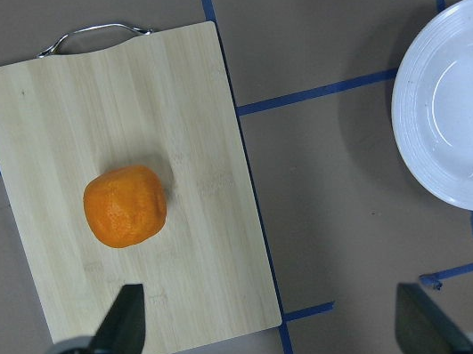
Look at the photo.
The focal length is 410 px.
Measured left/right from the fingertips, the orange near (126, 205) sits 108 millimetres to the left.
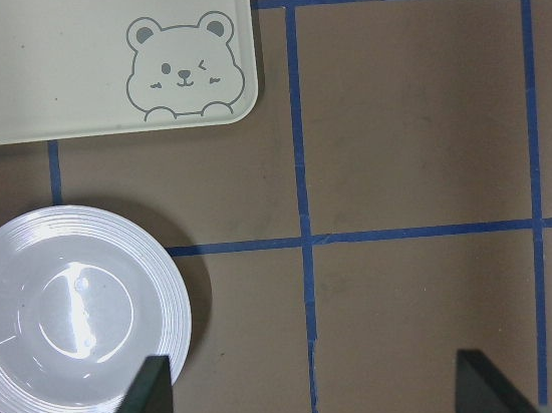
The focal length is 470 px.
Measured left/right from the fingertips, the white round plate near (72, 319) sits 217 millimetres to the left.
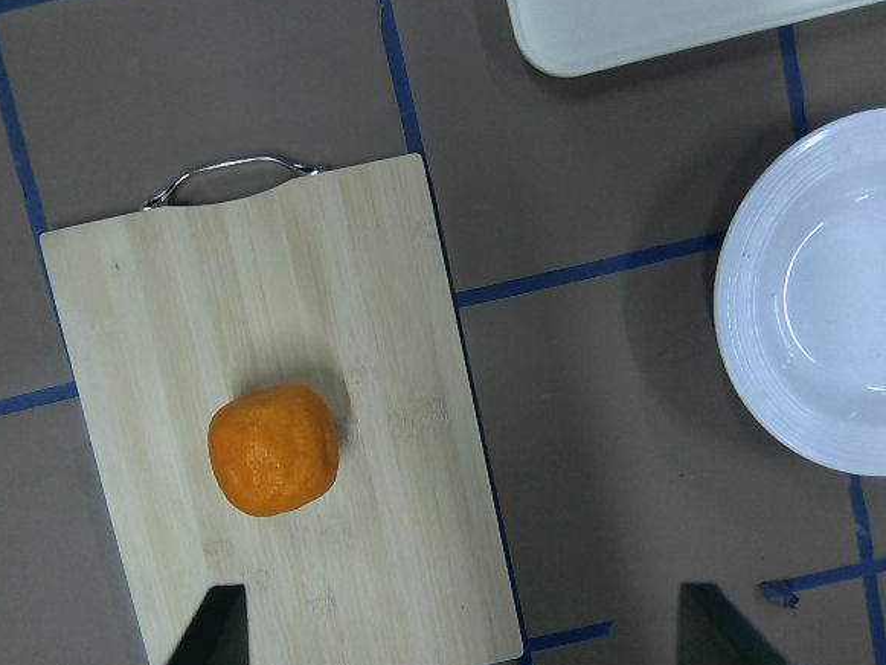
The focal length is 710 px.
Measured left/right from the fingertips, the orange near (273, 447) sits 83 millimetres to the left.
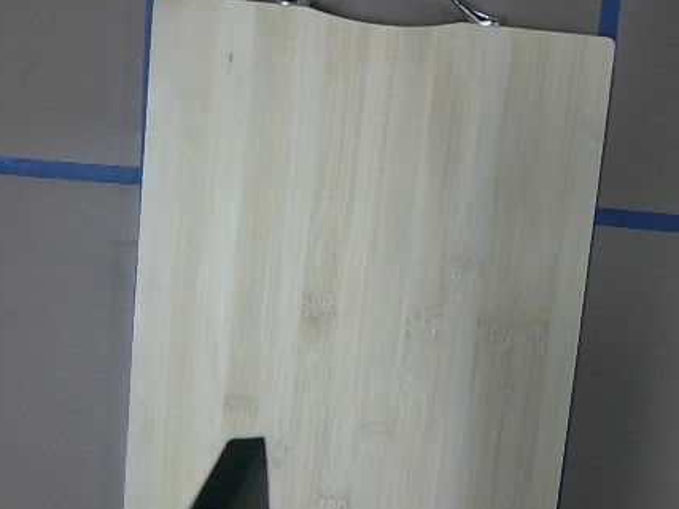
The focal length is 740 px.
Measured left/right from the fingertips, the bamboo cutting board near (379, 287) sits 41 millimetres to the left.
